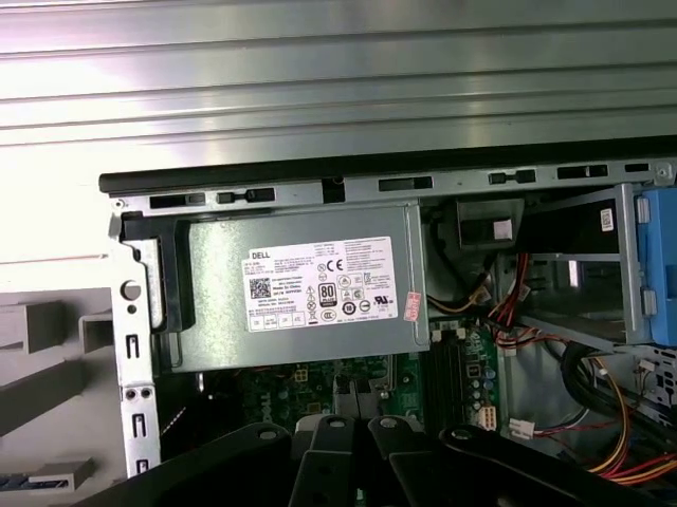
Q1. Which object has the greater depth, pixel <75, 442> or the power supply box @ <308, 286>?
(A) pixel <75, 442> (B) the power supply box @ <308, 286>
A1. A

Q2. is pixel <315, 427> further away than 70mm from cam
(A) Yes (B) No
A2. A

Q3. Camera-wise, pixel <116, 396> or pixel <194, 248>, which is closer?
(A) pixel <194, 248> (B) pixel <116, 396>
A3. A

